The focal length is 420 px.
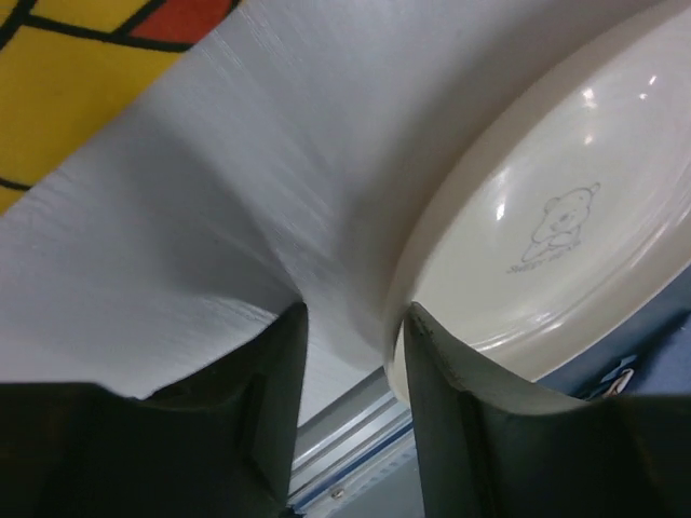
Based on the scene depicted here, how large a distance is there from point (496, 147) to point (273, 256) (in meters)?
0.075

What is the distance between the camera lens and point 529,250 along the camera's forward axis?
185 mm

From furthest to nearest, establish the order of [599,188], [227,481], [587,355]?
[587,355], [599,188], [227,481]

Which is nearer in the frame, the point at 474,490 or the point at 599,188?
the point at 474,490

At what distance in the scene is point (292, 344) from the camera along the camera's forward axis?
0.111 m

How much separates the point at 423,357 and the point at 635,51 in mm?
117

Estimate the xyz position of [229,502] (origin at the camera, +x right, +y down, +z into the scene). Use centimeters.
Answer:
(-2.0, 3.9, 6.8)

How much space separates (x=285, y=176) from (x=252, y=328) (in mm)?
60

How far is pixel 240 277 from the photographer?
4.89 inches

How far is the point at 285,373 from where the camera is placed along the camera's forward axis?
101 mm

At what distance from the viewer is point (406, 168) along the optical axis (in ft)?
0.412

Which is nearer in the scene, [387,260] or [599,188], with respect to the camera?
[387,260]

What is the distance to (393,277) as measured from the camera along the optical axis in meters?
0.151

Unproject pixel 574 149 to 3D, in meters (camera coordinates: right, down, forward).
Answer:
(0.081, -0.040, 0.151)

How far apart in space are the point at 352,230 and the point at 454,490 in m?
0.080

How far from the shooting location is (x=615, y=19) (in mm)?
124

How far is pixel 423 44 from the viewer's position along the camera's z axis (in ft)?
0.327
